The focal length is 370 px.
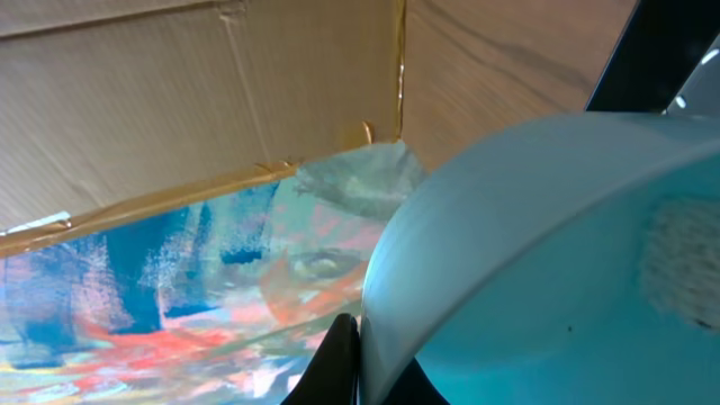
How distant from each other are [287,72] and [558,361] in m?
0.363

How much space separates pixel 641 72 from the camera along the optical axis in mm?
155

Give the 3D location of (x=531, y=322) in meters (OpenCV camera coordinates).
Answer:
(0.059, 0.042, 0.128)

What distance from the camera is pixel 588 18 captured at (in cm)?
19.3

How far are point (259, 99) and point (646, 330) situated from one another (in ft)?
1.266

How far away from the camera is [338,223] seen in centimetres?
61.4

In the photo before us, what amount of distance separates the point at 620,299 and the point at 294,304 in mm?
685

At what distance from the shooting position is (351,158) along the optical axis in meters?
0.521

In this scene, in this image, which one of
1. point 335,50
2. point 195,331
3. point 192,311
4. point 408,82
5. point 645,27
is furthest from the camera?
point 195,331

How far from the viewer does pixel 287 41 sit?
37.0 cm

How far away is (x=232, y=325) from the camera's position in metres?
0.719

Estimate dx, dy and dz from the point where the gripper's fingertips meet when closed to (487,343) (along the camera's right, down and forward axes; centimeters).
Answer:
(4.5, 1.6, 3.4)

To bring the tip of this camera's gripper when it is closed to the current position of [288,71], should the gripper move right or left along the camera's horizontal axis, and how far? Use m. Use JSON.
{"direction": "left", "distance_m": 0.079}

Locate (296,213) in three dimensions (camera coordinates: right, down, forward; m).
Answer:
(-0.102, 0.015, 0.561)

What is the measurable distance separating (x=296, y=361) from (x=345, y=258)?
0.424 metres

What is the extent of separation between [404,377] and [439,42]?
339 millimetres

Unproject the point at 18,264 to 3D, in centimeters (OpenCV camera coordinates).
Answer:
(-42.7, 7.7, 44.7)

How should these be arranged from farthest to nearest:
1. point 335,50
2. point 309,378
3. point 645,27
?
point 335,50
point 645,27
point 309,378

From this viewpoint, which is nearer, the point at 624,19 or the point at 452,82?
the point at 624,19

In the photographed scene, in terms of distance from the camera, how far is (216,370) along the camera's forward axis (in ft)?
2.709

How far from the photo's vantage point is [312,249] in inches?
25.15

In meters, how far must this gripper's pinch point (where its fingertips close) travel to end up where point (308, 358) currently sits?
0.958

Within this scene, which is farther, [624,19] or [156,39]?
[156,39]

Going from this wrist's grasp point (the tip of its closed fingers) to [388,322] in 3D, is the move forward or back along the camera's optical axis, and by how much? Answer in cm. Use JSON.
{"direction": "back", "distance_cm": 2.5}

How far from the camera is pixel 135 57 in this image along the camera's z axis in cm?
33.1

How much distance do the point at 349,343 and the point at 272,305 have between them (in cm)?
69.0

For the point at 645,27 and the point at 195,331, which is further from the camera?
the point at 195,331
